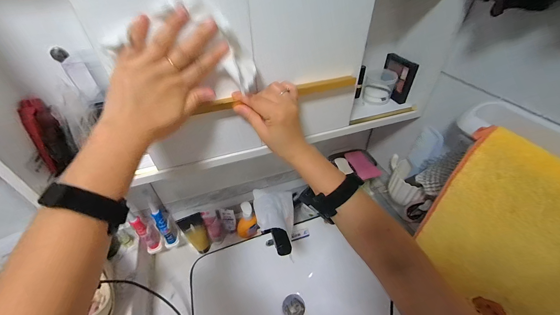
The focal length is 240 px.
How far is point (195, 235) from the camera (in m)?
0.63
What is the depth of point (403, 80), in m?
0.51
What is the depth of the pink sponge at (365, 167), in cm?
63.0
